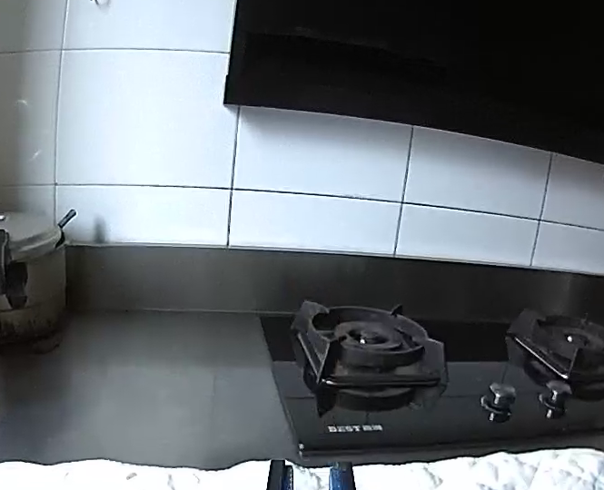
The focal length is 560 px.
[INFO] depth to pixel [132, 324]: 36 inches.
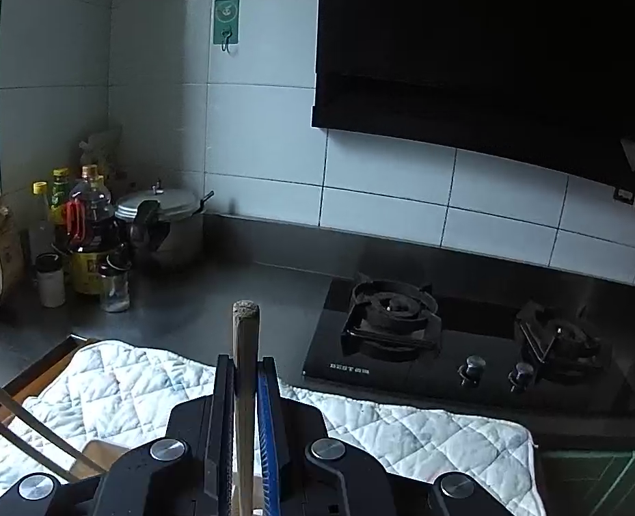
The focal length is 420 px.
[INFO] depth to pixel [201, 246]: 41 inches.
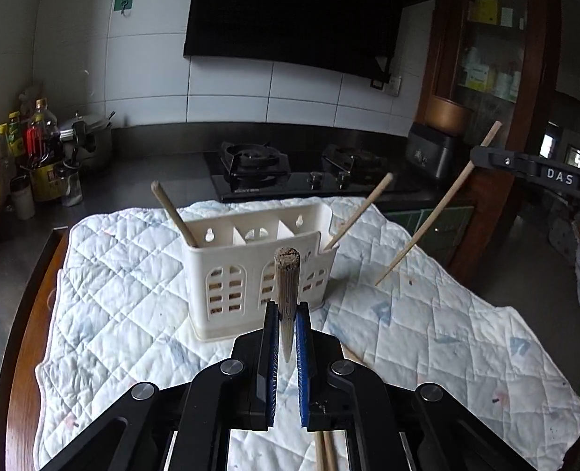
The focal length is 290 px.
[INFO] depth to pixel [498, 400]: 11 inches.
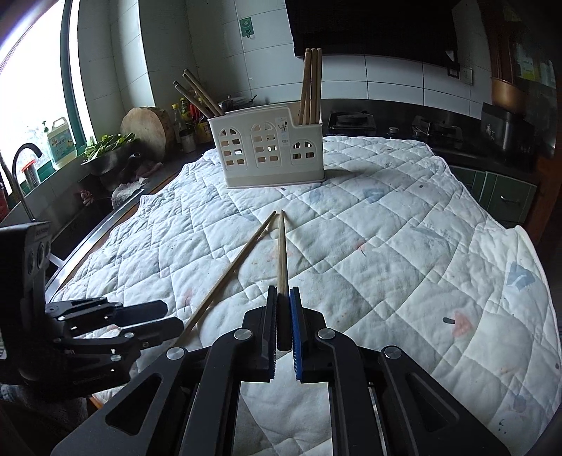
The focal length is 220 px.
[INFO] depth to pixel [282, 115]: 12 inches.
